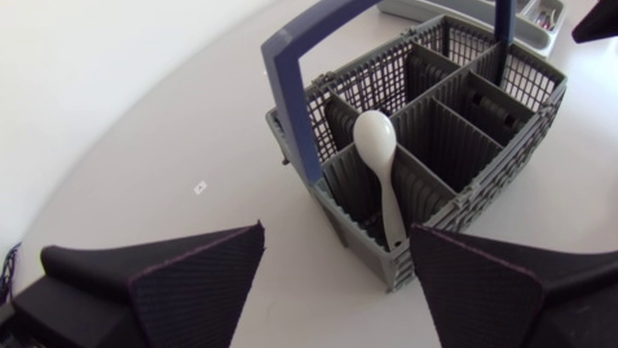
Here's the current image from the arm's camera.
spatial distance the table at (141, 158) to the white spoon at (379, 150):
43.6 cm
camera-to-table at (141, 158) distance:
45.6 cm
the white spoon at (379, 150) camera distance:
18.2 cm
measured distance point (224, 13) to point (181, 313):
73.5 cm
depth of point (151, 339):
4.8 cm
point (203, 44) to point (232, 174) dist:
44.5 cm
